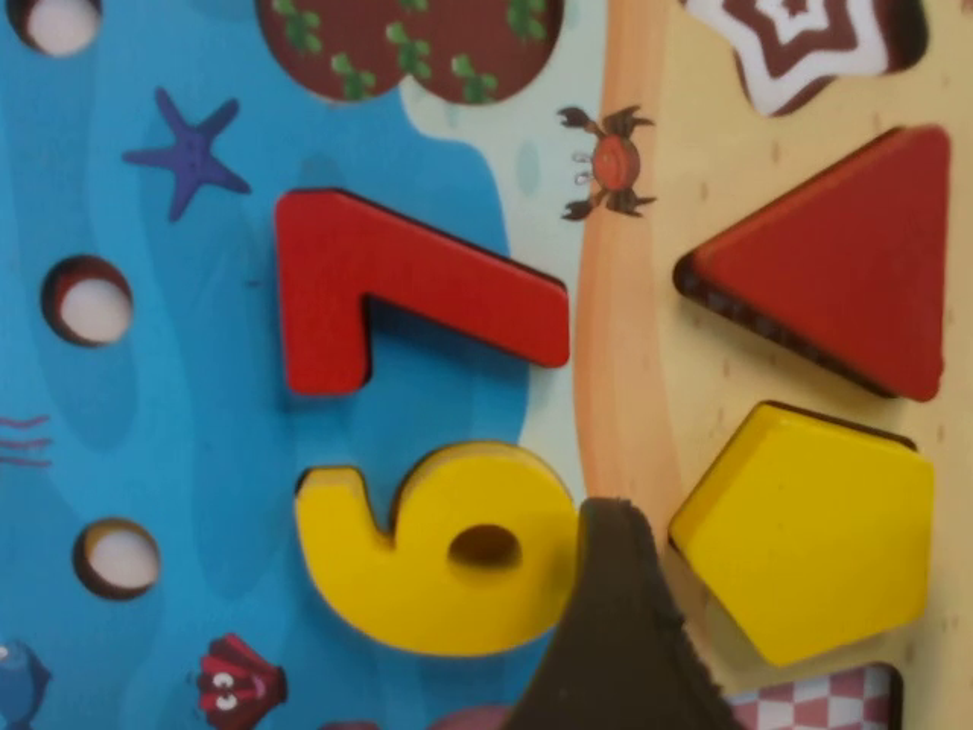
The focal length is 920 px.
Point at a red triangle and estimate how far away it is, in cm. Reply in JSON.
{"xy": [839, 262], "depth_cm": 12.0}
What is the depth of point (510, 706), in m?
0.138
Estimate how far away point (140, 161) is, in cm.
12.3
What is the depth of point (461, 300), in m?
0.121
